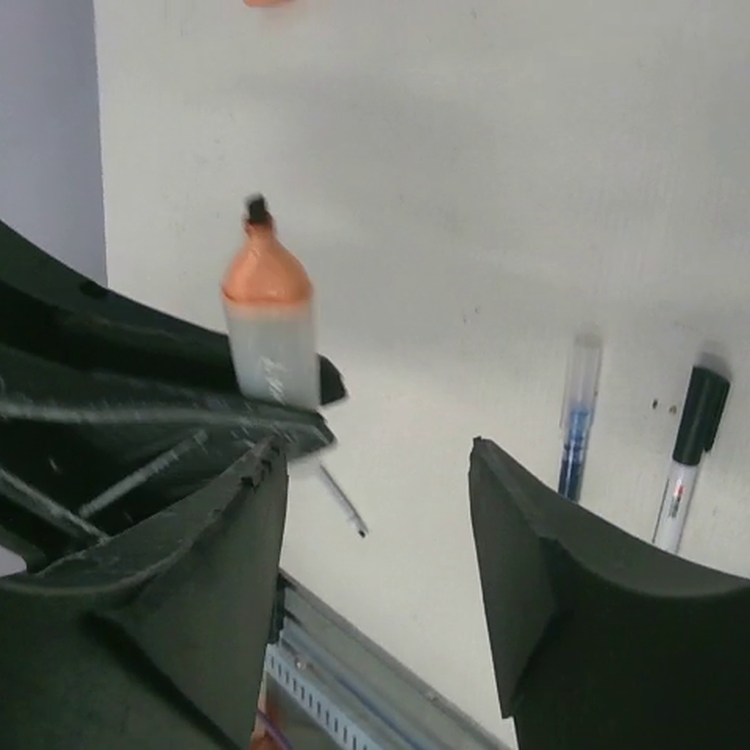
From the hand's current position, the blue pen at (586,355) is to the right.
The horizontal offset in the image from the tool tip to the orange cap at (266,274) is 2.8 cm left.
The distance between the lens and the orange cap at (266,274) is 14.8 cm.
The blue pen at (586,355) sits 28.5 cm from the camera.
